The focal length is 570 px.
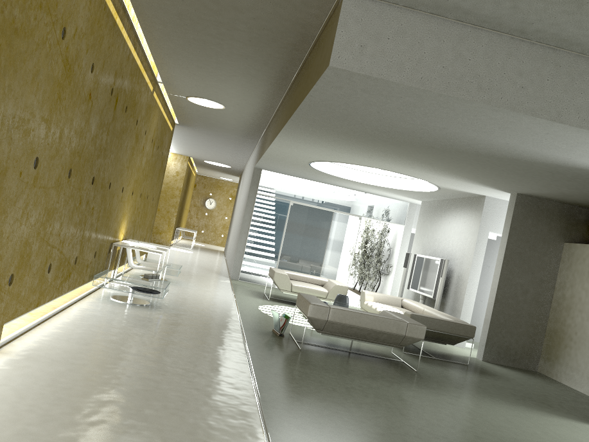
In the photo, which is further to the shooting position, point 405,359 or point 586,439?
point 405,359

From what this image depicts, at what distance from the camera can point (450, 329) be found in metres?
8.23

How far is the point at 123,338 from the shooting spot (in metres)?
5.48

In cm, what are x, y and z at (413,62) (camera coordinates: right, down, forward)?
(96, -128, 465)

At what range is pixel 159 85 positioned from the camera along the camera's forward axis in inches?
374

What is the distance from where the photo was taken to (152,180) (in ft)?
37.5

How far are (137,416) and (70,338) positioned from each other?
6.01 feet

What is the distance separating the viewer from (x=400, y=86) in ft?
15.5

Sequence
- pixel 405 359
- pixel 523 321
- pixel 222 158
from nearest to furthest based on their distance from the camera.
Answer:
pixel 405 359 → pixel 523 321 → pixel 222 158

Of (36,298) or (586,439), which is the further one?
(586,439)

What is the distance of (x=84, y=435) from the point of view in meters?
3.10

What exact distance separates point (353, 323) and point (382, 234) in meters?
8.05

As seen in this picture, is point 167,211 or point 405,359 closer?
point 405,359

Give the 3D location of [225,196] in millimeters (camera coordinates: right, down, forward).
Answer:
(-3434, -1233, 28408)

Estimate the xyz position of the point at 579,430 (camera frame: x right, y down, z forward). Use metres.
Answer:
(2.87, 2.10, 5.75)

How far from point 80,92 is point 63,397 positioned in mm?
2736

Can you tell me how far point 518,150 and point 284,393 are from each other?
3.58 metres

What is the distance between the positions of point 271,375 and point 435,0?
11.4 ft

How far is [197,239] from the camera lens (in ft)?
92.6

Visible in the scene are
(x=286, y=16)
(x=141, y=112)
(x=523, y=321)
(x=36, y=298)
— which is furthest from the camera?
(x=523, y=321)

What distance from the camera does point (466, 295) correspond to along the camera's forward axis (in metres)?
10.0

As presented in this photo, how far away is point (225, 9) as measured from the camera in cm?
549

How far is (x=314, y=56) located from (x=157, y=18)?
180 centimetres
